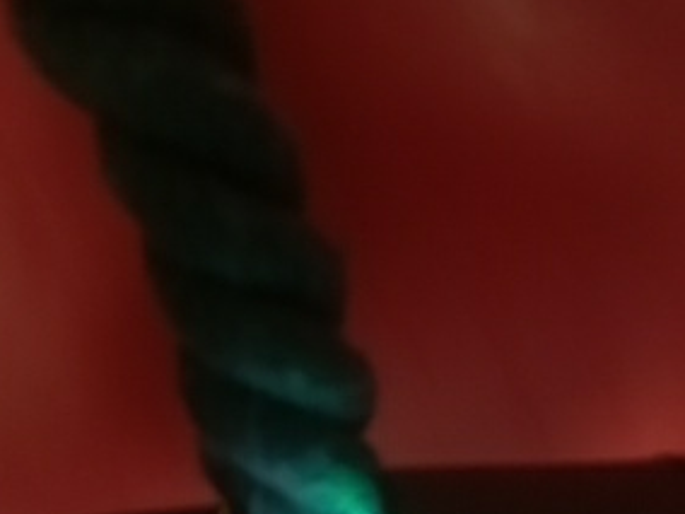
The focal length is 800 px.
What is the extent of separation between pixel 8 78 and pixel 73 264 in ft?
0.061

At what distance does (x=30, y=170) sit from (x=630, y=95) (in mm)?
58

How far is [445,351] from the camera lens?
0.084 meters

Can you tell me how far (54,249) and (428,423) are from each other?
4.3 centimetres

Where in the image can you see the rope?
(165, 160)

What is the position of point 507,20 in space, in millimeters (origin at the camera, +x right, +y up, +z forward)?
(15, 21, 73)

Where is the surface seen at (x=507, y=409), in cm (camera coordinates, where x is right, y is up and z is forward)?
(1.8, -1.7, 8.7)

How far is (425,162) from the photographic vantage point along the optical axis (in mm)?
77

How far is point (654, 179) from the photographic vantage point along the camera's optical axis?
8.0 centimetres

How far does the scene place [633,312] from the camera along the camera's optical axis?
0.085m

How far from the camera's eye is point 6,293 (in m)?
0.079

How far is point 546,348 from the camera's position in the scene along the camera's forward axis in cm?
8.5

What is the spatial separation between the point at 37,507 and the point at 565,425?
0.198 ft

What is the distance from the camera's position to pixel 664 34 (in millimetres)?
75

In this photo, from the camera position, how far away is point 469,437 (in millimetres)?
88
